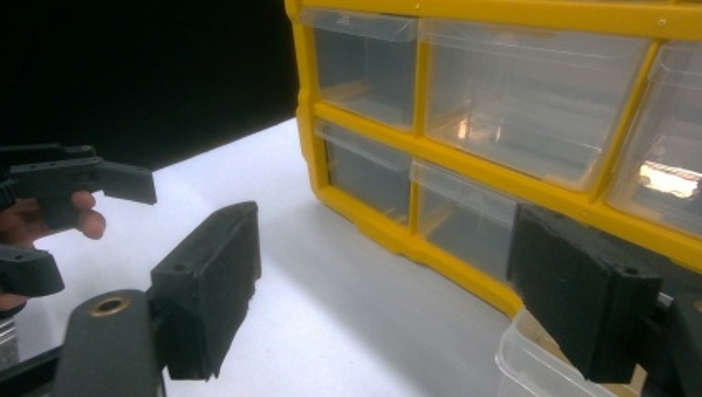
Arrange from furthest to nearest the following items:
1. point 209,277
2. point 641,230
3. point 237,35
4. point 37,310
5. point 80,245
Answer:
point 237,35 > point 80,245 > point 37,310 > point 641,230 > point 209,277

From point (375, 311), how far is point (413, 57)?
7.61 inches

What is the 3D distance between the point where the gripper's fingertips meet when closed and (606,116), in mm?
142

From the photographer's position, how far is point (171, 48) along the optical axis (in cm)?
46.0

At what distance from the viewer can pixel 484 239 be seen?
0.27 metres

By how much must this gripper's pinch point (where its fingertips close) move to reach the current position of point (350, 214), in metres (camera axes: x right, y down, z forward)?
(-0.009, 0.010, 0.253)

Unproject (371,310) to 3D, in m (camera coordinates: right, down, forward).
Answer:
(0.017, 0.090, 0.290)

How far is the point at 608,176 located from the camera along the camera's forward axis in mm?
186

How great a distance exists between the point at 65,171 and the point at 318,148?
20.9 cm

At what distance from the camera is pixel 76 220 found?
25.3 cm

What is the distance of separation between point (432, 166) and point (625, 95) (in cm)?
12.1

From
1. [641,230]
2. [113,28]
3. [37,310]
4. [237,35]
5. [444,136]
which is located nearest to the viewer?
[641,230]

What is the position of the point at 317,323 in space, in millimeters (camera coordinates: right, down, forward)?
(-26, 98, 283)

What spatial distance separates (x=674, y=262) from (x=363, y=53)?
231 mm

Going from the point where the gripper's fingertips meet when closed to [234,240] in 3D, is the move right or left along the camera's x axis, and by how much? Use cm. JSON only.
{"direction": "left", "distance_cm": 3.4}

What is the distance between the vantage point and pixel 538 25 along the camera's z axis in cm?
17.4

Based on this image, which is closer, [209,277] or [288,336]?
[209,277]

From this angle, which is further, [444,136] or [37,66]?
[37,66]

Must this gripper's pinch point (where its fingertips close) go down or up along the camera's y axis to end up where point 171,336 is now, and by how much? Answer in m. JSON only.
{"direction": "down", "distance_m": 0.019}

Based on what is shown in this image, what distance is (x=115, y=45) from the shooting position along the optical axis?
42.2cm

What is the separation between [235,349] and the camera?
0.877ft

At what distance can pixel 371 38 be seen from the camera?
264mm

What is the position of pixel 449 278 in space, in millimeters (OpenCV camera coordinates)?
(85, 69, 309)

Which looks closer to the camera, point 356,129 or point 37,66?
point 356,129

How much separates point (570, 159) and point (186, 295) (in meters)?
0.21

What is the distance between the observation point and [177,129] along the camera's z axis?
0.51m

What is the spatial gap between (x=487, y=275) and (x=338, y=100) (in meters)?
0.19
